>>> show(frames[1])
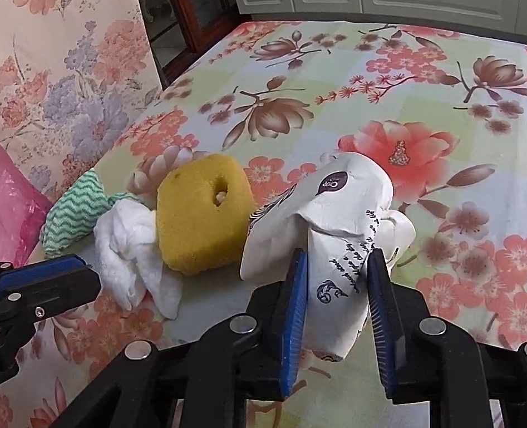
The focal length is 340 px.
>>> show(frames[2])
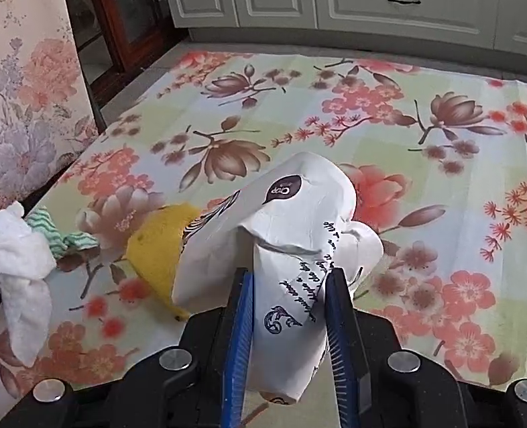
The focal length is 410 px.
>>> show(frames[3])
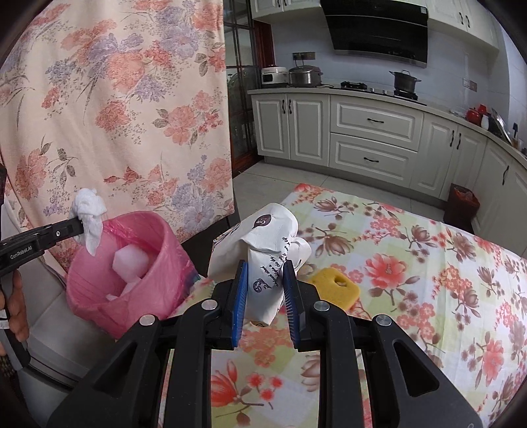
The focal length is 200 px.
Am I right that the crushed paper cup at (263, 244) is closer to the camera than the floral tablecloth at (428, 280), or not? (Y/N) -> Y
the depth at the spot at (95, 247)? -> Somewhere near 155 mm.
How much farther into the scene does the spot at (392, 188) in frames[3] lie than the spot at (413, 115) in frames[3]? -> I'd say 429 mm.
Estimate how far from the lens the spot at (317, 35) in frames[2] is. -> I'd estimate 1631 mm.
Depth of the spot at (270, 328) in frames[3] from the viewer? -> Estimated at 239 mm.
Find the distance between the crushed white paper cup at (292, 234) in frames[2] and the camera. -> Maybe 122 mm.
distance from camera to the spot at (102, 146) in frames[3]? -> Somewhere near 326 mm.
